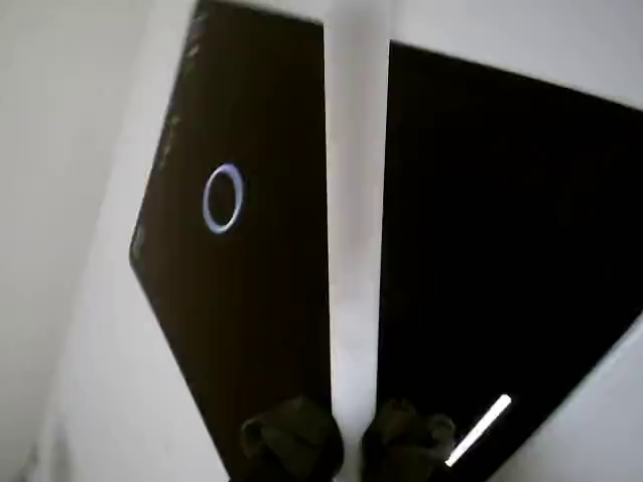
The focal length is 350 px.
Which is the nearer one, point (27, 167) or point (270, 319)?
point (270, 319)

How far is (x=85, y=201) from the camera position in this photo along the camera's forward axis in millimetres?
358

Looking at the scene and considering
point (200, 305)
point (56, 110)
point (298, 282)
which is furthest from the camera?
point (56, 110)

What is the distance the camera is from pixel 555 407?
0.083 meters

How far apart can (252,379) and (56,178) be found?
12.49 inches

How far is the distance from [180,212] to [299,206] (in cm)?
11.3

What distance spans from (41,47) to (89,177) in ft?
0.383

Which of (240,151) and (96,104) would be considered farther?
(96,104)

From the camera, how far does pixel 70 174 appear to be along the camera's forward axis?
1.114 feet

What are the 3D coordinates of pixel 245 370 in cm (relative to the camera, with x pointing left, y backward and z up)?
(3.7, -16.3, -6.3)

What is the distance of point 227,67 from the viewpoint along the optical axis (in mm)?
198

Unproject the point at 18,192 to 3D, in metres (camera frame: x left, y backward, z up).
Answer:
(0.293, -0.321, 0.048)

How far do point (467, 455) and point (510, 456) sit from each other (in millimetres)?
11

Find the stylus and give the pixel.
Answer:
(355, 201)

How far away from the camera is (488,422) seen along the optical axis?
9.0 centimetres

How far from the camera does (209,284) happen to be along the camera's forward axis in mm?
193

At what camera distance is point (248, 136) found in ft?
0.580

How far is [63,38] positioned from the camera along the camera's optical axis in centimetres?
29.2
